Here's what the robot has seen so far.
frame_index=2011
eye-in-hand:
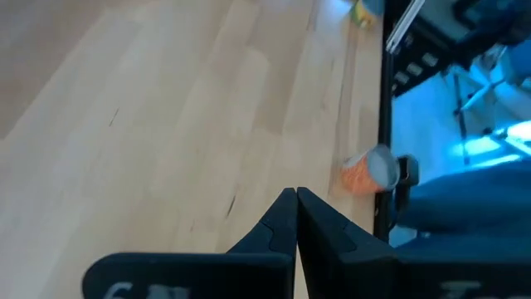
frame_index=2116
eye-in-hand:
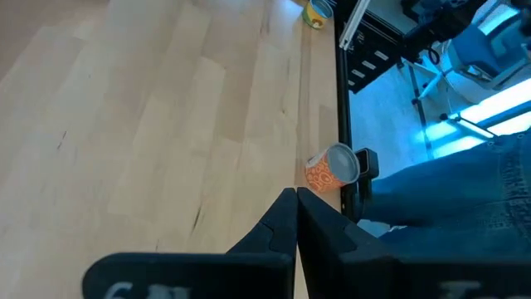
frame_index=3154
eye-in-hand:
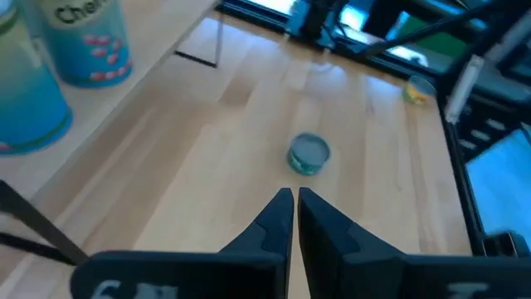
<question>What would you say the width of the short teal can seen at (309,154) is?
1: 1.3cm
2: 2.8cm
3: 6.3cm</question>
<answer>3</answer>
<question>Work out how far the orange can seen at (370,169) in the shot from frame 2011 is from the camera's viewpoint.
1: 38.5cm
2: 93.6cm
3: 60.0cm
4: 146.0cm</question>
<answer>1</answer>
